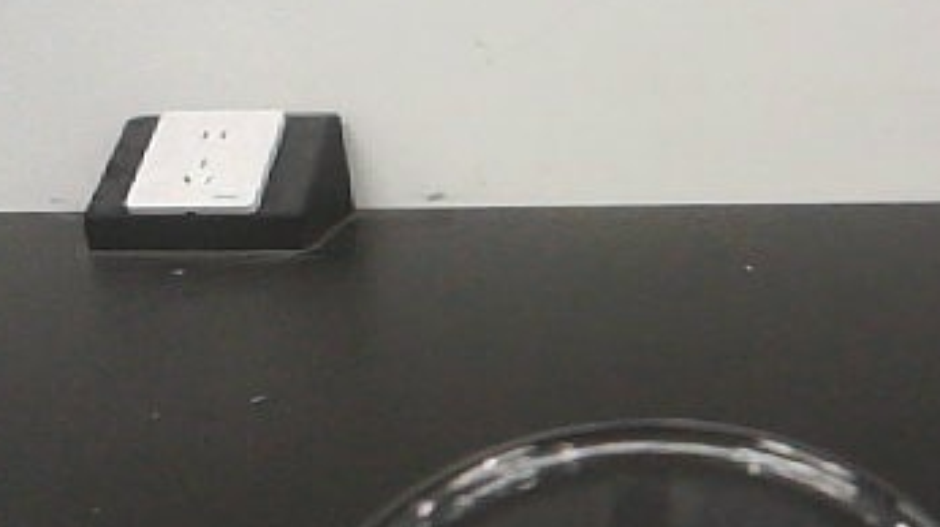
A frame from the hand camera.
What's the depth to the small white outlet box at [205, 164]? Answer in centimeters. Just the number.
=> 85.8
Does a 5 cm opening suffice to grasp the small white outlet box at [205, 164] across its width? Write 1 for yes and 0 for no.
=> 0
